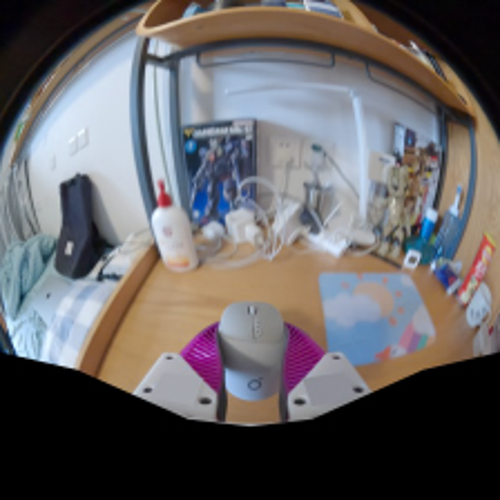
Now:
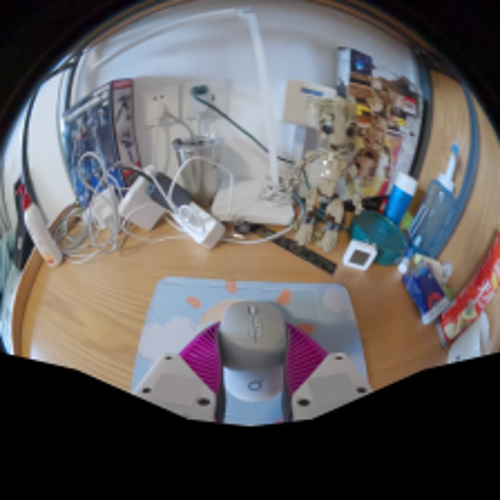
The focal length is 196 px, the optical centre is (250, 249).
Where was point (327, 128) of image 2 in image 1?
[395, 186]
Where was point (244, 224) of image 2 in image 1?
[354, 244]
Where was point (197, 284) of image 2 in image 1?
[342, 276]
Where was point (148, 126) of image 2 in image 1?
[274, 165]
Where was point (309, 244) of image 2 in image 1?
[386, 255]
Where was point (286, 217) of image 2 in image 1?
[372, 239]
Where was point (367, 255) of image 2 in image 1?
[416, 258]
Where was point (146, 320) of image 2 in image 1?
[322, 298]
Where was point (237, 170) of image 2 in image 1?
[333, 208]
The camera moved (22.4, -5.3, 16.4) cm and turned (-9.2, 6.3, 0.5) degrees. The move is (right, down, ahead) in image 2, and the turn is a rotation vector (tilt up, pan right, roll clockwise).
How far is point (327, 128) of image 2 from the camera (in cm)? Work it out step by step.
In image 1: (395, 186)
Lens distortion: too large to triangulate
Depth ≈ 22.9 cm
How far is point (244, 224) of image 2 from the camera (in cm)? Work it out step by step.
In image 1: (354, 244)
Lens distortion: too large to triangulate
Depth ≈ 30.1 cm
